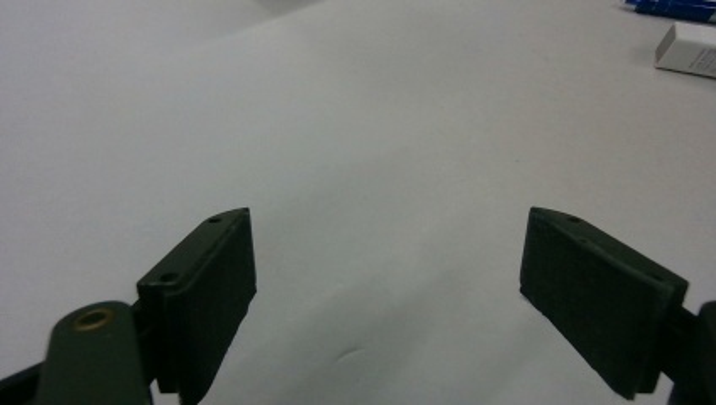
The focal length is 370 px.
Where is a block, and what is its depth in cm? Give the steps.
Pixel: (688, 48)
Opposite edges: (684, 71), (692, 25)
Span in the image = √((692 − 684)² + (71 − 25)²) = 47 px
True span ≈ 2.7 cm
Depth = focal length × true span / span in the image = 370 × 2.7 / 47 = 21.3 cm
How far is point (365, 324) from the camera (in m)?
0.13
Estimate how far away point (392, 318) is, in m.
0.13
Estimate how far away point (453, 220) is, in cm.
15.7
